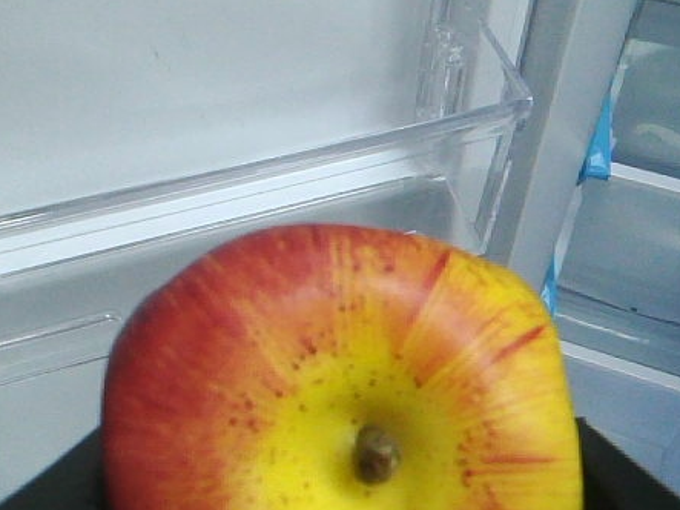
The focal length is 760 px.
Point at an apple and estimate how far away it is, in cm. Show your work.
Position in the image: (343, 449)
Endpoints: (103, 447), (577, 447)
Span in the image = 577 - 103 = 474 px
Physical span: about 5.9 cm
Distance from the camera = focal length * physical span / span in the image = 760 * 5.9 / 474 = 9.5 cm
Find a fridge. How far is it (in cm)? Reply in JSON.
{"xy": [52, 126], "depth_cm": 32.4}
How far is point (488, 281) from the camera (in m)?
0.101
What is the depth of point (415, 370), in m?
0.095
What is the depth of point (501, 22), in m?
0.365
